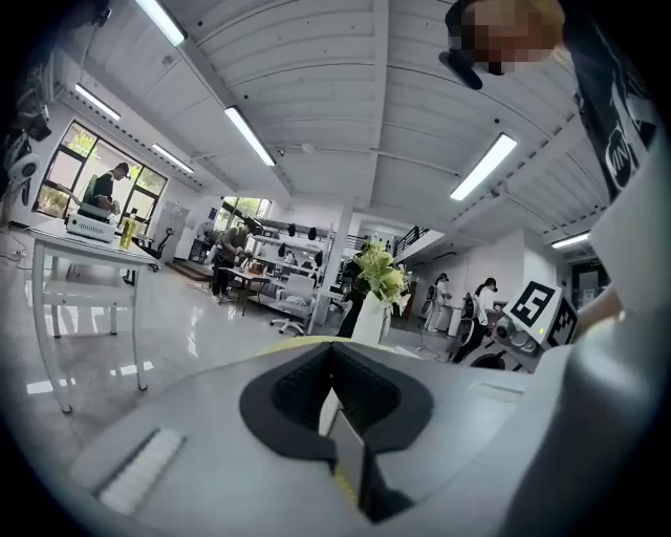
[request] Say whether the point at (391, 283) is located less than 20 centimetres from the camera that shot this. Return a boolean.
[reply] False
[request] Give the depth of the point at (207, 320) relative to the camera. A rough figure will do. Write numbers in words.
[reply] One hundred eighty-seven centimetres
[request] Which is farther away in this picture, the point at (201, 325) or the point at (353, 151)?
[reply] The point at (353, 151)
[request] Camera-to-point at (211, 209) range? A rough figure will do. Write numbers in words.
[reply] Four hundred sixty-four centimetres
